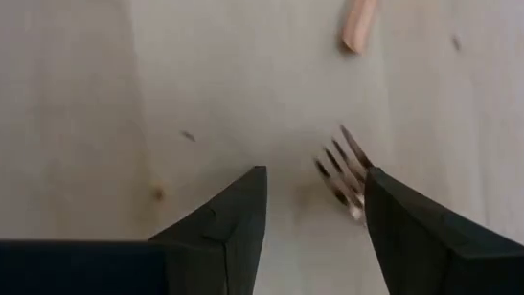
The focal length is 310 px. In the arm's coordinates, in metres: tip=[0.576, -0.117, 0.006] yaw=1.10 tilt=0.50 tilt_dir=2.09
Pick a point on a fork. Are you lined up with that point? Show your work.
Fork: pixel (341, 172)
Where the gripper would land: (311, 175)
Gap right in the image ≈ 0.012 m
Gap up in the image ≈ 0.001 m
Image right, in the arm's axes = (cos(yaw), sin(yaw)) = (cos(1.10), sin(1.10)) = (0.454, 0.891)
Image up, in the arm's axes = (-sin(yaw), cos(yaw)) = (-0.891, 0.454)
Move = gap right * image right + gap up * image up = 0.012 * (0.454, 0.891) + 0.001 * (-0.891, 0.454) = (0.005, 0.011) m
Goal = tip + move = (0.576, -0.117) + (0.005, 0.011) = (0.581, -0.106) m
Distance to move = sqrt(0.005^2 + 0.011^2) = 0.012 m
Lined up (within 0.02 m)? 0.012 < 0.02, so yes
